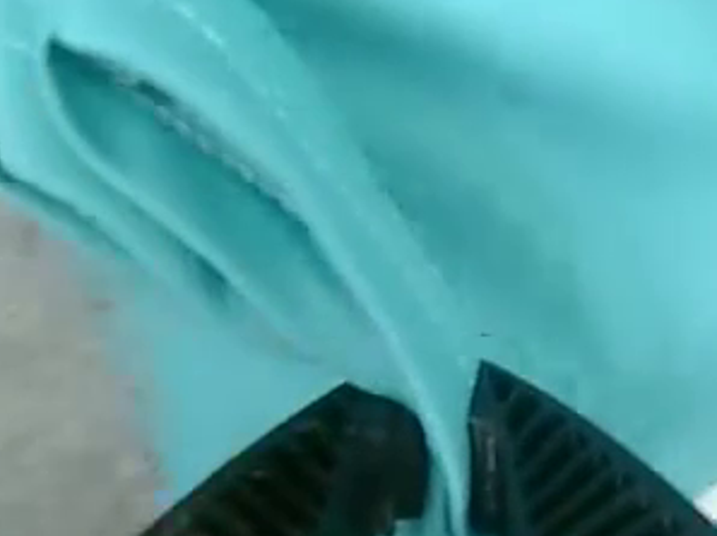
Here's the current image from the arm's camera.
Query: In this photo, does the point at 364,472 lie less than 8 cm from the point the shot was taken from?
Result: No
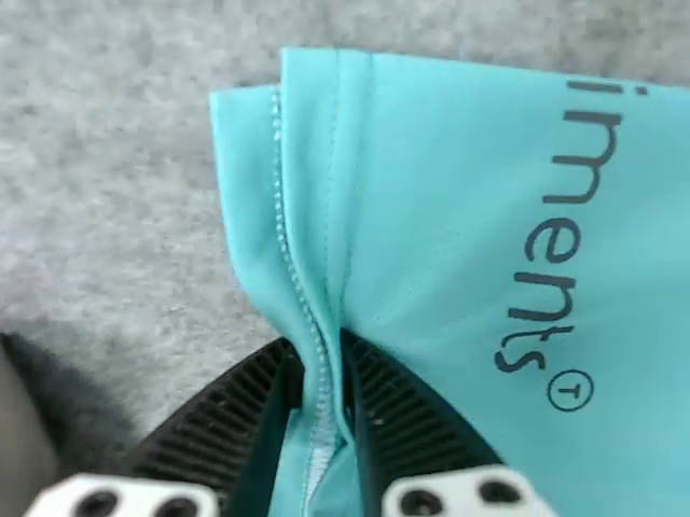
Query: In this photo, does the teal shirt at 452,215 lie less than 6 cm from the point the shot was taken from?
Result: No
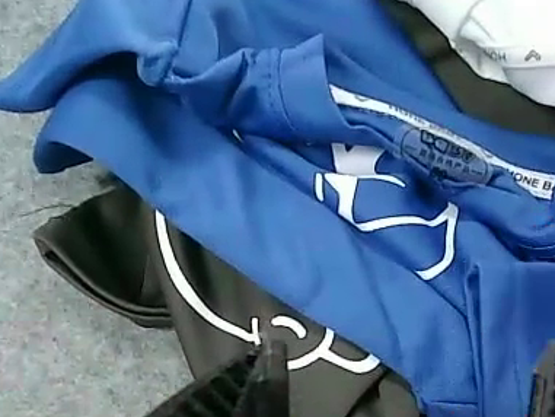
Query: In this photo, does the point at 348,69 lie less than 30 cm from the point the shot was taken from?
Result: Yes
